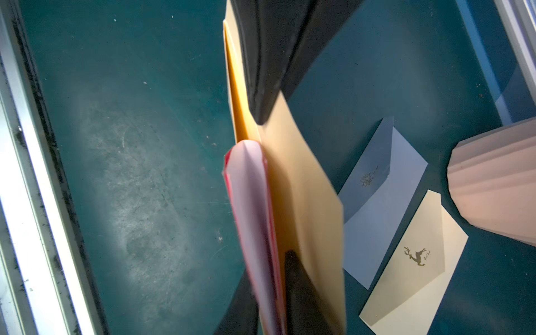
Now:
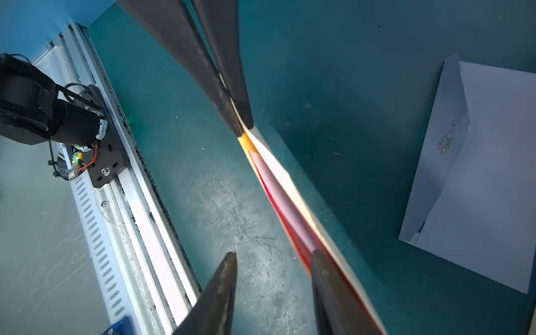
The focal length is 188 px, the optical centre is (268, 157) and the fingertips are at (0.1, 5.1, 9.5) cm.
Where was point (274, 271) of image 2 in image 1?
[194, 247]
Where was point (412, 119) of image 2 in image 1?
[350, 150]
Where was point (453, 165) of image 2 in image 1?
[369, 197]
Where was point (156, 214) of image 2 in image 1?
[32, 137]
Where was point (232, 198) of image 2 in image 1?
[168, 157]
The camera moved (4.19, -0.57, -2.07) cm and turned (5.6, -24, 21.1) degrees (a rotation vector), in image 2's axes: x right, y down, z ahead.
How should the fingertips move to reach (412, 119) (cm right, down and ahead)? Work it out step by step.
Same point in image 1: (350, 150)
Lens distortion: small
Without the rotation = (350, 150) rotated by (-5.6, 24, -21.1) degrees = (461, 112)
Parallax in x = 461 - 412 = 49 px
Pixels from centre = 461 - 268 = 193 px
Depth = (focal length * move right - pixels from centre * move ahead) / parallax = (188 * 4.19 - 193 * (-2.07)) / 49 = (787.72 - (-399.51)) / 49 = 1187.23 / 49 = 24.2 cm
Right of the camera ~ 18.6 cm
Down from the camera ~ -4.6 cm
From the fingertips = (right, down, depth) - fingertips = (18.6, -4.6, 24.2) - (0.1, 5.1, 9.5) = (18.5, -9.7, 14.7) cm
If I closed now, would that point be between the fingertips? no
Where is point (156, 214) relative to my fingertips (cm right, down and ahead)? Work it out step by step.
Same point in image 1: (32, 137)
Lens distortion: small
Without the rotation = (32, 137) rotated by (-5.6, 24, -21.1) degrees = (176, 208)
Parallax in x = 176 - 156 = 20 px
Pixels from centre = 176 - 268 = -92 px
Depth = (focal length * move right - pixels from centre * move ahead) / parallax = (188 * 4.19 - (-92) * (-2.07)) / 20 = (787.72 - 190.44) / 20 = 597.28 / 20 = 29.9 cm
Right of the camera ~ -17.8 cm
Down from the camera ~ 8.4 cm
From the fingertips = (right, down, depth) - fingertips = (-17.8, 8.4, 29.9) - (0.1, 5.1, 9.5) = (-17.9, 3.3, 20.4) cm
If I closed now, would that point be between the fingertips? no
